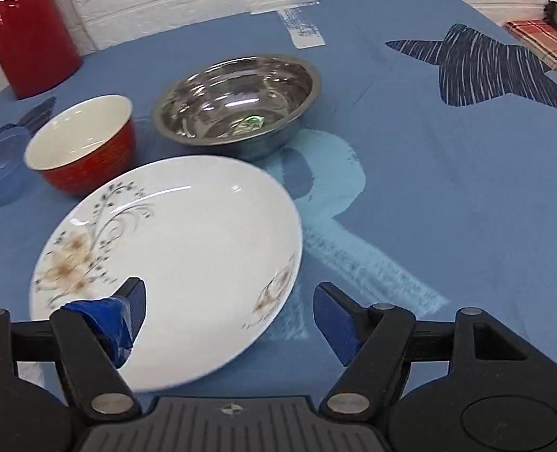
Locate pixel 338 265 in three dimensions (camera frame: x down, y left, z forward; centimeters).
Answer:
(2.5, -3.7, 24.9)

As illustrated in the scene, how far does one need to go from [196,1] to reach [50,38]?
0.839ft

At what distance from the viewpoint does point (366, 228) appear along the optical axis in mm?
264

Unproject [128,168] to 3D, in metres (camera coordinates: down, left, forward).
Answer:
(-0.050, 0.132, 0.336)

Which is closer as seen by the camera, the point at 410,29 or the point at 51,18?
the point at 410,29

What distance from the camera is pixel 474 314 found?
92 mm

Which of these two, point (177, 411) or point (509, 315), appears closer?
point (177, 411)

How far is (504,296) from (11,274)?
36.4 cm

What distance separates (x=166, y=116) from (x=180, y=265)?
13.9cm

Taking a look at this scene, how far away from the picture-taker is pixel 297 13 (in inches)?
22.41

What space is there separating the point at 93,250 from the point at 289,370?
166 millimetres

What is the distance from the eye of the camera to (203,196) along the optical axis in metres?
0.287

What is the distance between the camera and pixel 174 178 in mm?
295

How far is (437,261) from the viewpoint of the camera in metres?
0.237

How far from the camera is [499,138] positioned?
30.0cm

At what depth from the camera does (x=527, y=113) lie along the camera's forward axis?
31.5 centimetres

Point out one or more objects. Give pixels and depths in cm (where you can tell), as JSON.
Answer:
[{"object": "steel bowl", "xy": [236, 112], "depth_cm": 35.8}, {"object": "red bowl", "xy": [83, 144]}, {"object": "flowered plate", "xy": [180, 262], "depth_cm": 26.7}, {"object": "blue tabletop", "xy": [477, 215], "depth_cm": 25.3}]

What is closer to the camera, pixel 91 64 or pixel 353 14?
pixel 353 14
